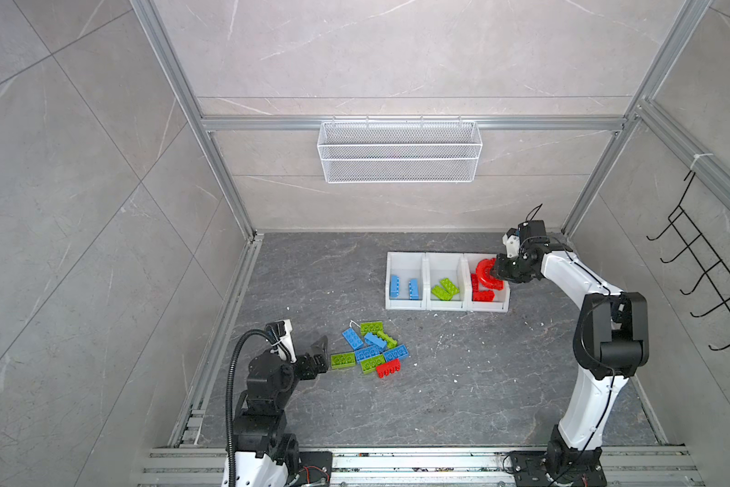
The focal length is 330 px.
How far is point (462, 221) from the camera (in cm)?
124.7
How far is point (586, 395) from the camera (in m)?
0.592
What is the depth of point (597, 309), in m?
0.531
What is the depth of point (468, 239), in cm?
121.4
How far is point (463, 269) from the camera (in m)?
1.025
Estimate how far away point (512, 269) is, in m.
0.873
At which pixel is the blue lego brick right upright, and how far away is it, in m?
(395, 280), 1.051 m
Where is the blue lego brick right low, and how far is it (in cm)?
(414, 289), 103.1 cm
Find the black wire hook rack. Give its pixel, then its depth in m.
(711, 267), 0.688 m
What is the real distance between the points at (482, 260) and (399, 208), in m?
0.361
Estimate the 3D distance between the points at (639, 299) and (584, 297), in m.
0.081
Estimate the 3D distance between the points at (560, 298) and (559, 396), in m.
0.320
